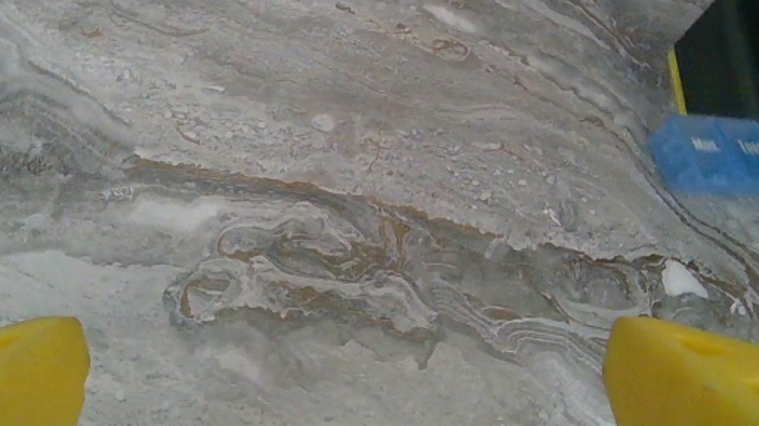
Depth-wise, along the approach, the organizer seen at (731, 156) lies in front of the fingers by 18.5 centimeters.
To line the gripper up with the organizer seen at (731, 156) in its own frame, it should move 19.1 centimeters right and 6.1 centimeters down.
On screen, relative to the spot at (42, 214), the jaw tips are lower.
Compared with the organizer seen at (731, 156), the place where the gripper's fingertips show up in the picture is lower.
